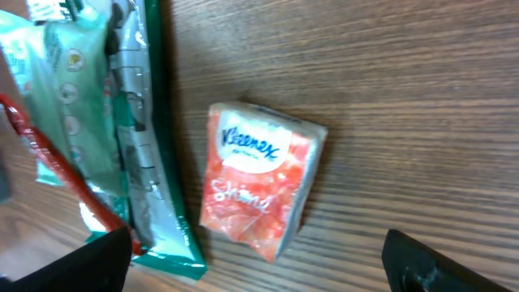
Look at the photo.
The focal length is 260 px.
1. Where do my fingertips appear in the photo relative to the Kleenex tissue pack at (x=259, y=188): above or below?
Below.
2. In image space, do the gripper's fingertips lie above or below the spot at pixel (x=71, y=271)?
Above.
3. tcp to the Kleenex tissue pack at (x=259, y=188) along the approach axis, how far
Roughly 1.3 in.
